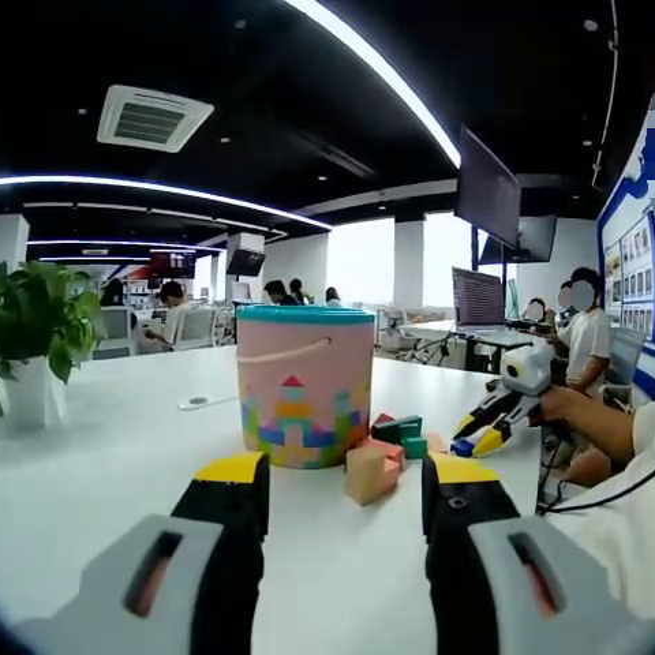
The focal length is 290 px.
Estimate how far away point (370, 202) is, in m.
4.666
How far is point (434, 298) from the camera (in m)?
4.639
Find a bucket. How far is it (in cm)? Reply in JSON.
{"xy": [306, 358], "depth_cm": 32.5}
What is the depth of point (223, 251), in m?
5.765
